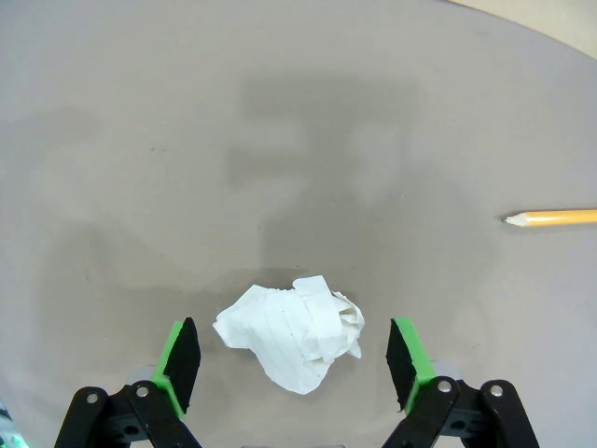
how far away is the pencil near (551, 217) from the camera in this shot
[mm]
145 mm
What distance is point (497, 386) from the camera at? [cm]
8.3 cm
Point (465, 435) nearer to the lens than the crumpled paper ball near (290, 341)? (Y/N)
Y
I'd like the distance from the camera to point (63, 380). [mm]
177 mm
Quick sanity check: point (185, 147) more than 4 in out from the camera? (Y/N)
Y
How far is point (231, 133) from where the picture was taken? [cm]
14.5 cm
